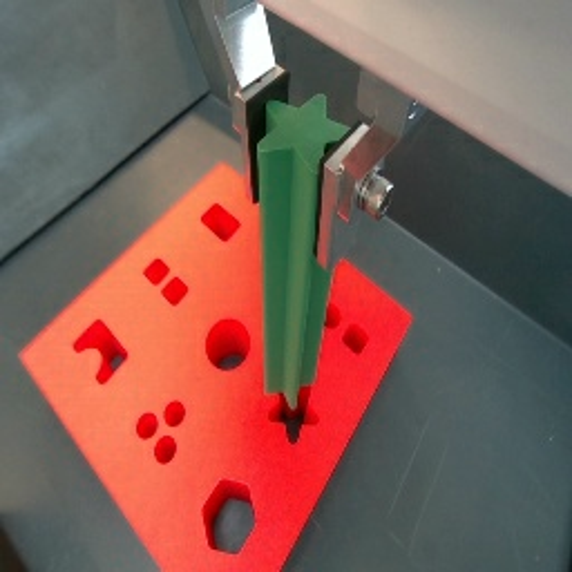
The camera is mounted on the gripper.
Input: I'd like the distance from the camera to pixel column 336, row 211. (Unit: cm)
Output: Roughly 12 centimetres.
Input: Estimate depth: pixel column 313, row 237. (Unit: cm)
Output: Close to 14 centimetres.
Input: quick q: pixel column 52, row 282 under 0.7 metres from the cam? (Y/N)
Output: Y
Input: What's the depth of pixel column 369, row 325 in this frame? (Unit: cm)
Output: Around 29 centimetres.
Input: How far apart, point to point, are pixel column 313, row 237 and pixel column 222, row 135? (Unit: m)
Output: 0.38 metres or so.
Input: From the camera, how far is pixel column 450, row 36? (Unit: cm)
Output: The camera is 7 centimetres from pixel column 450, row 36.
